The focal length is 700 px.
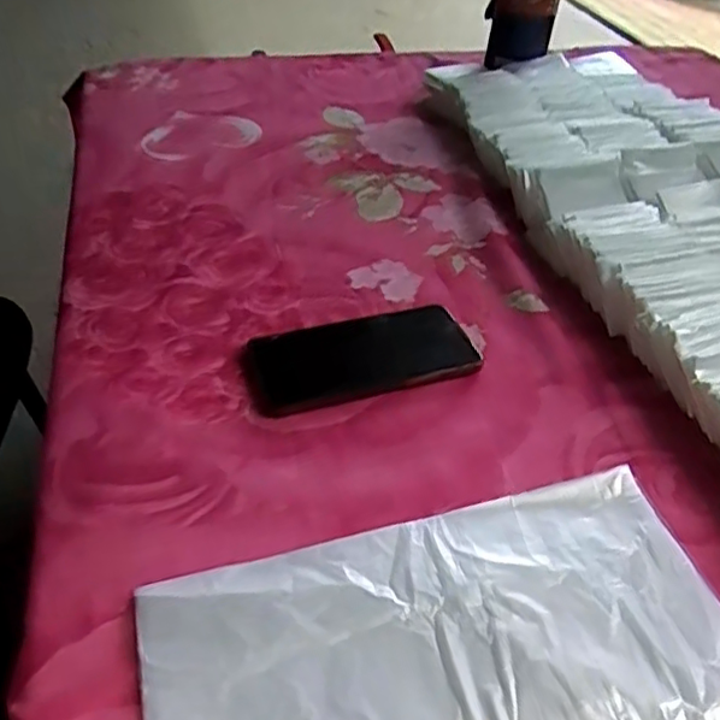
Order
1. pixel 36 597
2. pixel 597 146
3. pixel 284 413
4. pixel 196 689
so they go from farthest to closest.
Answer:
pixel 597 146, pixel 284 413, pixel 36 597, pixel 196 689

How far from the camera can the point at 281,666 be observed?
13.63 inches

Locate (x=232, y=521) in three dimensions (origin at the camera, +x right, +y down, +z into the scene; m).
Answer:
(-0.076, 0.096, 0.414)

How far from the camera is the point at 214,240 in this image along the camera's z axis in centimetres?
60.9

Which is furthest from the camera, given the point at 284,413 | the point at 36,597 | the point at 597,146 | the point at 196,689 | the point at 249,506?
the point at 597,146

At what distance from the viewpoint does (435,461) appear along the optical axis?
0.453 metres

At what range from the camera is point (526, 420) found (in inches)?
18.96

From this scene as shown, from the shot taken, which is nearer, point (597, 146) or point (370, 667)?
point (370, 667)

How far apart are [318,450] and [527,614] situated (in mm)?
162

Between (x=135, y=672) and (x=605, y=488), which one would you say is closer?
(x=135, y=672)

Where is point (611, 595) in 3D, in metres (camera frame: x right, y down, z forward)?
(0.137, 0.129, 0.380)

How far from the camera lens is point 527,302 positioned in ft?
1.856

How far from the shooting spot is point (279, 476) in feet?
1.437

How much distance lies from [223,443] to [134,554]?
0.302 feet

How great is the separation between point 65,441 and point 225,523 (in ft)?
0.408

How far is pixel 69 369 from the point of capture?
1.637ft

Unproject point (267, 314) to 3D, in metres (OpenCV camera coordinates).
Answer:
(-0.072, -0.035, 0.547)

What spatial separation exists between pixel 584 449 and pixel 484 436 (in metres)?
0.066

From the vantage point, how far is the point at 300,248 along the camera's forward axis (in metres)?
0.608

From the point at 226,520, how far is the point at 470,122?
0.504 m

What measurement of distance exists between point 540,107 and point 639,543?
0.493 meters

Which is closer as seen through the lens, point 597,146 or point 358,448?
point 358,448

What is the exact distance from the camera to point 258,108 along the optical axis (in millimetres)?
763
